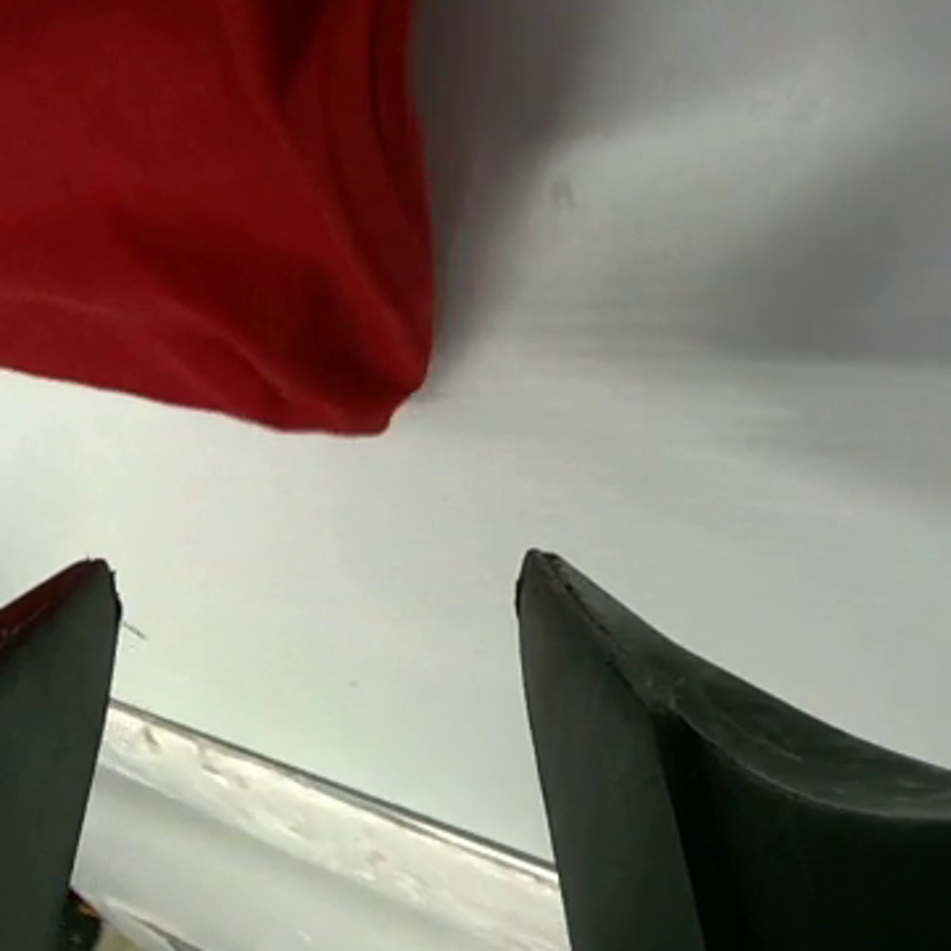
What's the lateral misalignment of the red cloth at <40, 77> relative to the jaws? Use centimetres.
Roughly 4.9 cm left for the red cloth at <40, 77>.

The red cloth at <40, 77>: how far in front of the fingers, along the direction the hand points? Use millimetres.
84 mm.

